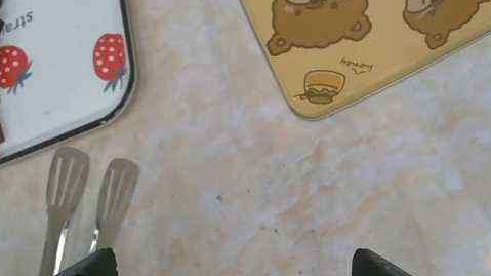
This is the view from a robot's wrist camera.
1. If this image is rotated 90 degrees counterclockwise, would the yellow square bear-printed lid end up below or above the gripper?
Above
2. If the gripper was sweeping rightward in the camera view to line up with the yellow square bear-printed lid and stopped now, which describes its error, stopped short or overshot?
Stopped short
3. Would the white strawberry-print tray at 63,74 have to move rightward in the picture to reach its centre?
Yes
